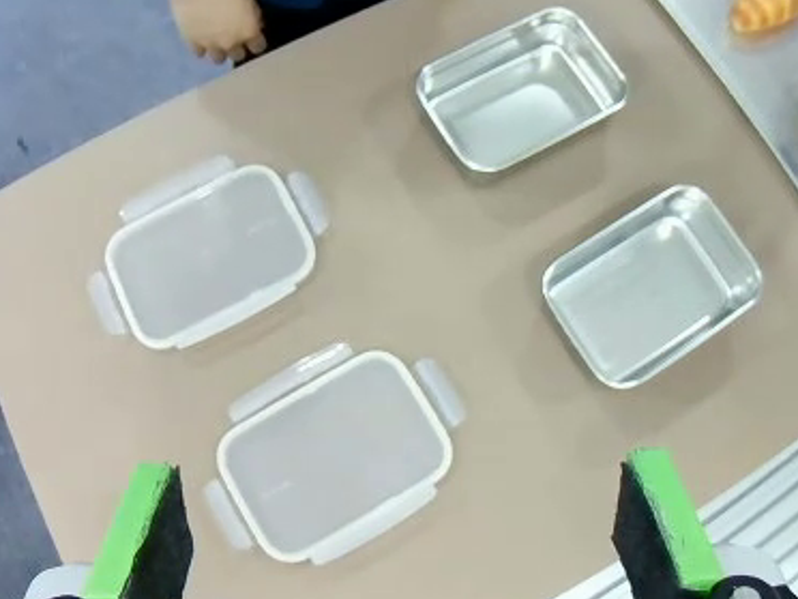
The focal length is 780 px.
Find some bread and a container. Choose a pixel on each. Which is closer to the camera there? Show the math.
Bread: at (773, 1), depth: about 76.1 cm
Container: at (333, 451), depth: about 66.3 cm
Compare the depths: 66.3 < 76.1
Answer: container
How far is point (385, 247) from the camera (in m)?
0.720
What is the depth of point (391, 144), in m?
0.753
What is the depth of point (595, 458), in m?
0.659
